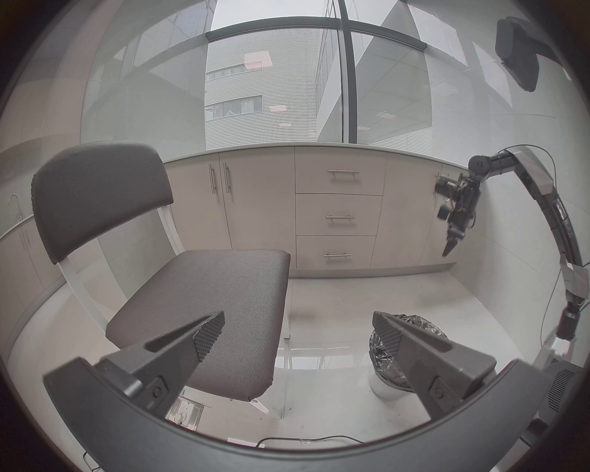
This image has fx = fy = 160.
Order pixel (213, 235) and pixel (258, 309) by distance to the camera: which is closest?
Pixel (258, 309)

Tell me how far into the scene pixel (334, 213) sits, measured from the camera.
31.0 inches

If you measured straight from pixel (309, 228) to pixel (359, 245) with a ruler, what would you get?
11.9 inches

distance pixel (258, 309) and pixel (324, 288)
29.0 inches

